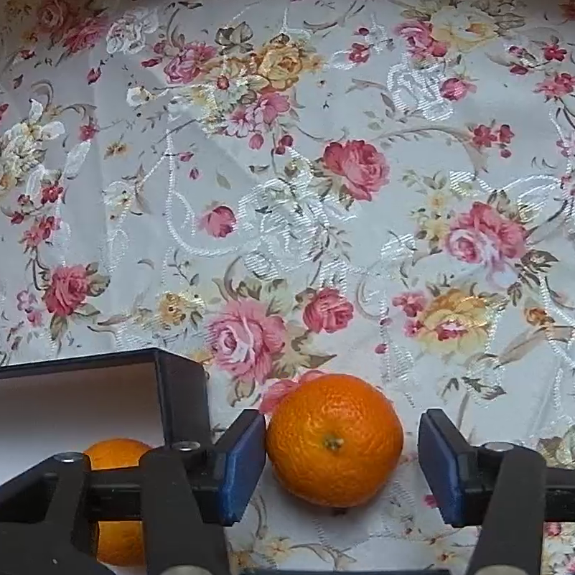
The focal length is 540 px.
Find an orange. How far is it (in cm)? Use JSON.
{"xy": [334, 436], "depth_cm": 14.5}
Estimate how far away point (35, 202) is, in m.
0.214
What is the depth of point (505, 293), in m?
0.183
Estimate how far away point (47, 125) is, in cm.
22.5
